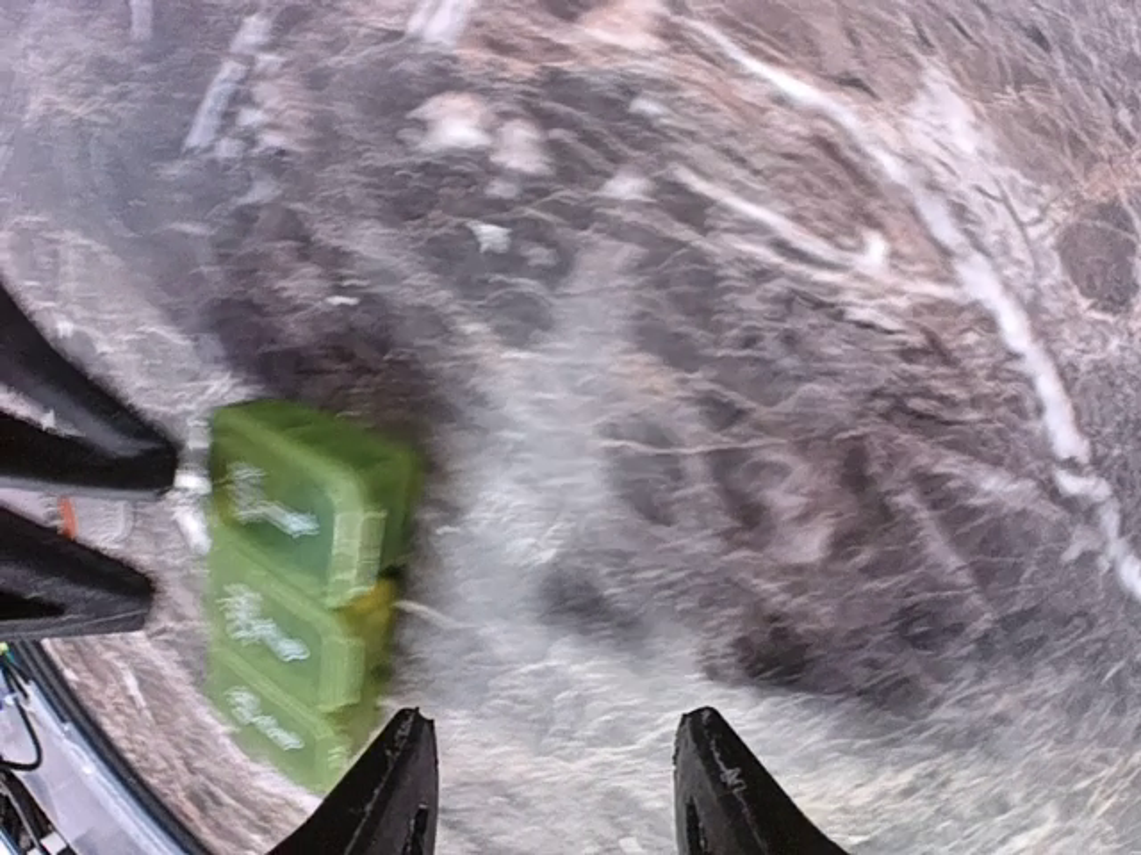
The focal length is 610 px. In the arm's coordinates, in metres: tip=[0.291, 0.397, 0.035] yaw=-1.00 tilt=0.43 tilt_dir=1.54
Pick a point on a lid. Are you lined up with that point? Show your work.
Lid: pixel (314, 494)
Where the gripper would land: (594, 673)
Gap right in the image ≈ -0.041 m
Gap up in the image ≈ 0.041 m
Image right, in the arm's axes = (cos(yaw), sin(yaw)) = (cos(-1.00), sin(-1.00)) = (0.540, -0.841)
Image up, in the arm's axes = (-sin(yaw), cos(yaw)) = (0.841, 0.540)
Move = gap right × image right + gap up × image up = -0.041 × (0.540, -0.841) + 0.041 × (0.841, 0.540) = (0.012, 0.057) m
Target = tip + move = (0.291, 0.397) + (0.012, 0.057) = (0.303, 0.454) m
Distance to move = √(0.012² + 0.057²) = 0.058 m
Lined up (within 0.02 m)? 0.058 ≥ 0.02, so no
